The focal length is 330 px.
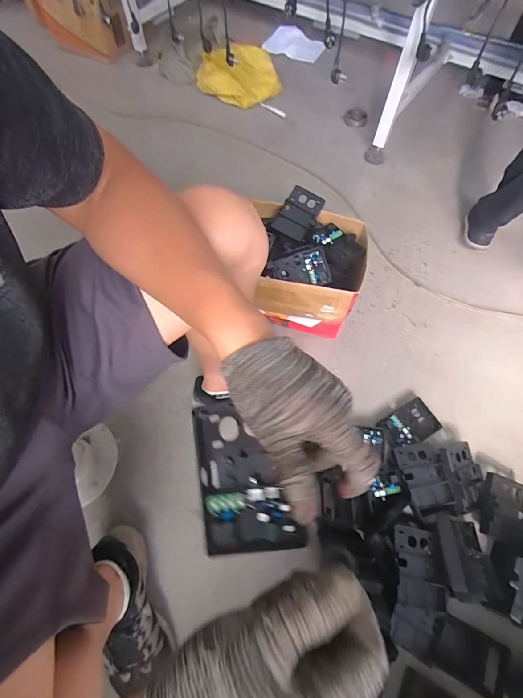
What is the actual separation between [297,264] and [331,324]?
0.169 metres

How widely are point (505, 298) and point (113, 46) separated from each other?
5.873 ft

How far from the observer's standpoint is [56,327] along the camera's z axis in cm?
39.8

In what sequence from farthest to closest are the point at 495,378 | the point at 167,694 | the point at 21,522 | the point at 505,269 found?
1. the point at 505,269
2. the point at 495,378
3. the point at 21,522
4. the point at 167,694

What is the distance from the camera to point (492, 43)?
1031mm

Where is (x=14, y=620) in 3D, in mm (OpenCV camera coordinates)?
(-234, 257, 311)

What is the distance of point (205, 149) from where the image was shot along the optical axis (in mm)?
1571

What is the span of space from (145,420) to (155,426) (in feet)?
0.097

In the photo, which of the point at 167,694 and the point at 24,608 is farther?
the point at 24,608

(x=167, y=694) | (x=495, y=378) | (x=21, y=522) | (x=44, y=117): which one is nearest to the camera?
(x=167, y=694)

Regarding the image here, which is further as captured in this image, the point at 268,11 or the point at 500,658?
the point at 268,11

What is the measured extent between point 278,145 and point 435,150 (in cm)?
57.5

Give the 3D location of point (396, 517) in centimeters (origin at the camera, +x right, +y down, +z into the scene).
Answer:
(27.2, 33.9, 66.1)

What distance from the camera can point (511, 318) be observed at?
2.929 ft

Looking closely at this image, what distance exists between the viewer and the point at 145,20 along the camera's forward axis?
4.451ft

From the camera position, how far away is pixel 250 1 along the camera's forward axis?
4.645 feet

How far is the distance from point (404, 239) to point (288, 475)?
3.251 ft

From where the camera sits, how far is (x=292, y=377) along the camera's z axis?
246 millimetres

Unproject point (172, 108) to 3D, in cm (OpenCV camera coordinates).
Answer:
(-41.0, -110.9, 151.6)

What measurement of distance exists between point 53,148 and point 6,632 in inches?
16.75

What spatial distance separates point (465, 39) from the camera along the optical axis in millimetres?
1098

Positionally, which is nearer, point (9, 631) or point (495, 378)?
point (9, 631)

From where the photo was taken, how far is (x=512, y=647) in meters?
0.573
